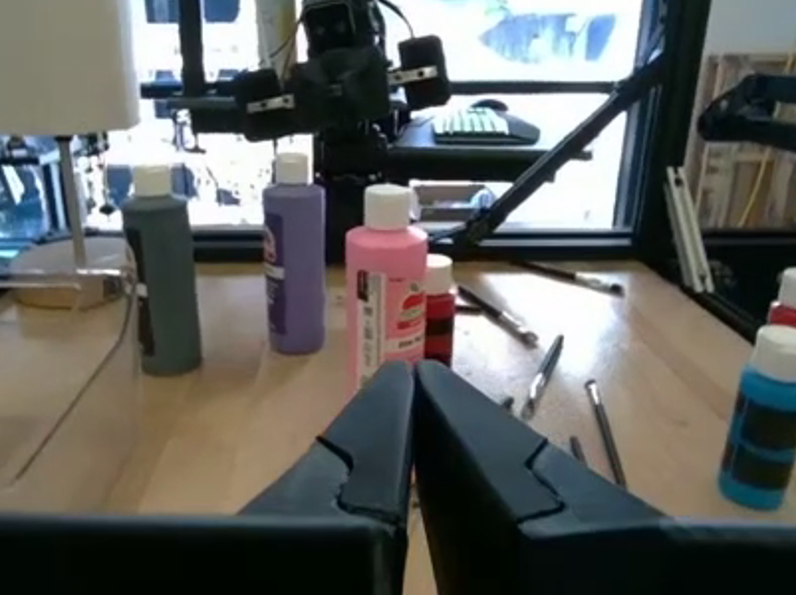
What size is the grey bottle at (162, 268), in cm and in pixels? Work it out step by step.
Real size: about 16.1 cm
Edge pixels: (149, 166), (176, 372)
Size in the image = sqrt((176 - 149)^2 + (372 - 166)^2) = 208 px
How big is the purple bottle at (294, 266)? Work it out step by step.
Real size: about 16.5 cm
Edge pixels: (294, 153), (294, 354)
Size in the image = 354 - 153 = 201 px
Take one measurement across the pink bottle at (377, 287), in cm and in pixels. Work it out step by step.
Real size: about 4.5 cm
Edge pixels: (348, 287), (423, 287)
Size in the image = 423 - 348 = 75 px
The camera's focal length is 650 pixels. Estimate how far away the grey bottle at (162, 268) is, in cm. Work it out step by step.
Depth = focal length * real size / size in the image = 650 * 16.1 / 208 = 50.3 cm
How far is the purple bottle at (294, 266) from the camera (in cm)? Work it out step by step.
Depth = focal length * real size / size in the image = 650 * 16.5 / 201 = 53.4 cm
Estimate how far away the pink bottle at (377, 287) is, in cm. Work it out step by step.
Depth = focal length * real size / size in the image = 650 * 4.5 / 75 = 39.0 cm
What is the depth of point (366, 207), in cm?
38.0
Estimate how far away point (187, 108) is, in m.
1.220
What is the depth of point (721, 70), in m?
3.238
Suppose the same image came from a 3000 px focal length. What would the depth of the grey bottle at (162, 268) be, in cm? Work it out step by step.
Depth = focal length * real size / size in the image = 3000 * 16.1 / 208 = 232.2 cm
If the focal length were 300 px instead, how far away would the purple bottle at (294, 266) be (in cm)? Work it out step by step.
Depth = focal length * real size / size in the image = 300 * 16.5 / 201 = 24.6 cm
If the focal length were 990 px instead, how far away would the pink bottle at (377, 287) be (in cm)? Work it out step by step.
Depth = focal length * real size / size in the image = 990 * 4.5 / 75 = 59.4 cm
